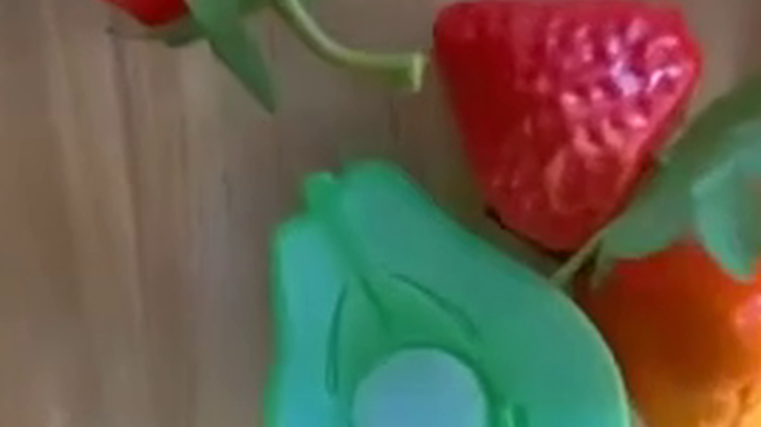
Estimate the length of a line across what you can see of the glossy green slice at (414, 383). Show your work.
Actual size ≈ 4.5 cm
Edge pixels: (272, 383), (620, 383)
Size in pixels = 620 − 272 = 348 px
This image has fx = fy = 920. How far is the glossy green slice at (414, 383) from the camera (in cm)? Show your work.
Distance from the camera = focal length × actual size ÷ size in pixels = 920 × 4.5 ÷ 348 = 11.9 cm
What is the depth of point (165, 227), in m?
0.136
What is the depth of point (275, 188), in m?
0.134
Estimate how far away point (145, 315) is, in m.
0.141
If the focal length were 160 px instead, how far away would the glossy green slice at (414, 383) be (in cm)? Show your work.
Distance from the camera = focal length × actual size ÷ size in pixels = 160 × 4.5 ÷ 348 = 2.1 cm
